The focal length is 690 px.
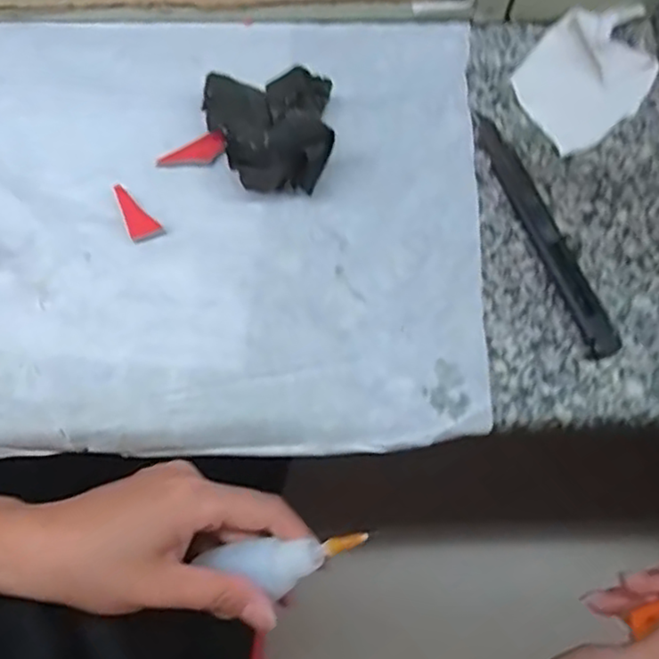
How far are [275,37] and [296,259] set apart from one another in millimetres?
140

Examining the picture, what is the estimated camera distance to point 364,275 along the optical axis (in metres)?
0.347

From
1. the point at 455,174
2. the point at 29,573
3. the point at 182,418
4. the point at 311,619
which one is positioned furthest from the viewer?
the point at 311,619

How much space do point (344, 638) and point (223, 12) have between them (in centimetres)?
97.8

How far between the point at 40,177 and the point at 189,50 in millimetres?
110

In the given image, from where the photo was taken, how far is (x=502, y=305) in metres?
0.344

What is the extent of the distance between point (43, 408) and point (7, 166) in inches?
5.40

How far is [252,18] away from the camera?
0.392 metres

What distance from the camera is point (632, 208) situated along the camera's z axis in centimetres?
36.1

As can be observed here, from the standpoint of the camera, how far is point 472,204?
1.175 ft

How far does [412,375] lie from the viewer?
33.3 centimetres

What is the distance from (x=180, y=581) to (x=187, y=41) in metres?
0.291

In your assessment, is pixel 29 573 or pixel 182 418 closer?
pixel 29 573

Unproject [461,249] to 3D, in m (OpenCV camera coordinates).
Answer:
(0.068, -0.041, 0.350)

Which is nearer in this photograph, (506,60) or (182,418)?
(182,418)

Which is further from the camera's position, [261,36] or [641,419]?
[261,36]

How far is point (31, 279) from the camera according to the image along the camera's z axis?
0.346m

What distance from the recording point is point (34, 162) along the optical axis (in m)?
0.369

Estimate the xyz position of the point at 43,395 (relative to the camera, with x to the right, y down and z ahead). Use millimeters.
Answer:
(-139, 32, 332)

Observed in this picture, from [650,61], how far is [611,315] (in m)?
0.155

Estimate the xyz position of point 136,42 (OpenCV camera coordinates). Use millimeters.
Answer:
(-110, -164, 390)

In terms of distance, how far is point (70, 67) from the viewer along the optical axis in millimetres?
385

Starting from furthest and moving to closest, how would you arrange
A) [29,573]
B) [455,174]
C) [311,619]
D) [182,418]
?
[311,619] → [455,174] → [182,418] → [29,573]
